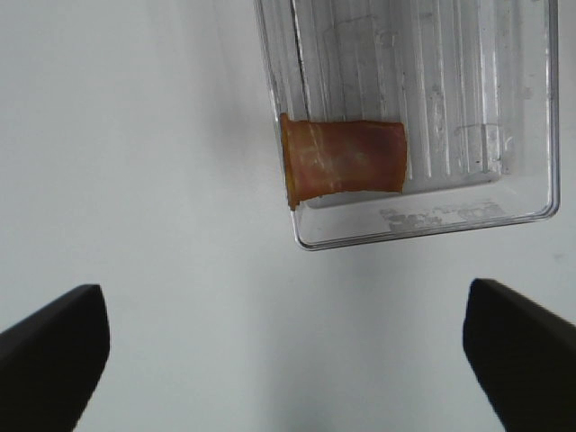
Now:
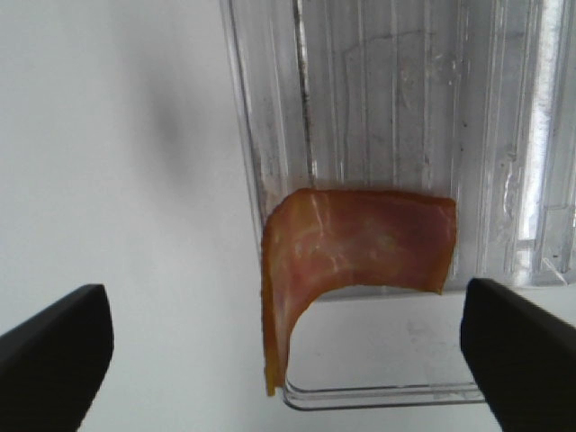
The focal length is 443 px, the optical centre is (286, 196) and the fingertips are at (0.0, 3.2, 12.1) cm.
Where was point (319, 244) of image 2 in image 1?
[317, 160]
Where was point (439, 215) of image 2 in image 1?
[393, 134]
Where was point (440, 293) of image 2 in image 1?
[401, 192]
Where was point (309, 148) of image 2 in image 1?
[305, 95]
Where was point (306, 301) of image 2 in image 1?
[310, 194]
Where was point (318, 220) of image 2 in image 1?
[315, 144]
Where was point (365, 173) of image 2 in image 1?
[343, 110]
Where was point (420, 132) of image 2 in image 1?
[376, 80]
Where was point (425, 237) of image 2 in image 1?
[385, 149]
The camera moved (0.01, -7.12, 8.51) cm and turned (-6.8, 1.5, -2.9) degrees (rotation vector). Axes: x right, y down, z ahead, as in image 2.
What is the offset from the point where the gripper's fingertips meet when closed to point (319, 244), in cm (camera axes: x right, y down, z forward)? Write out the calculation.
Same point in image 1: (317, 160)
Lens distortion: small
Corrected for the turn = (317, 160) rotated by (6.8, -1.5, 2.9) degrees = (309, 108)
Parallax in y = 108 - 244 = -136 px
Pixels from centre = 108 - 196 = -88 px
Depth = (focal length · move down - pixels from centre · move ahead) / parallax = (443 · (-7.12) - (-88) · 8.51) / (-136) = (-3154.16 - (-748.88)) / (-136) = -2405.28 / (-136) = 17.7 cm
Right of the camera = (x - centre x) · depth / focal length = (319 - 286) · 17.7 / 443 = 1.3 cm
Down from the camera = (y - centre y) · depth / focal length = (244 - 196) · 17.7 / 443 = 1.9 cm
Offset = (right, down, depth) - fingertips = (1.3, 1.9, 17.7) - (0.0, 3.2, 12.1) = (1.3, -1.3, 5.6) cm
Between the fingers? no
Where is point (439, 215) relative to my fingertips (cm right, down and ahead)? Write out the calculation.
Same point in image 1: (393, 134)
Lens distortion: small
Corrected for the turn = (393, 134) rotated by (6.8, -1.5, 2.9) degrees = (388, 85)
Parallax in y = 85 - 215 = -130 px
Pixels from centre = 85 - 196 = -111 px
Depth = (focal length · move down - pixels from centre · move ahead) / parallax = (443 · (-7.12) - (-111) · 8.51) / (-130) = (-3154.16 - (-944.61)) / (-130) = -2209.55 / (-130) = 17.0 cm
Right of the camera = (x - centre x) · depth / focal length = (439 - 286) · 17.0 / 443 = 5.9 cm
Down from the camera = (y - centre y) · depth / focal length = (215 - 196) · 17.0 / 443 = 0.7 cm
Offset = (right, down, depth) - fingertips = (5.9, 0.7, 17.0) - (0.0, 3.2, 12.1) = (5.9, -2.5, 4.9) cm
Between the fingers? no
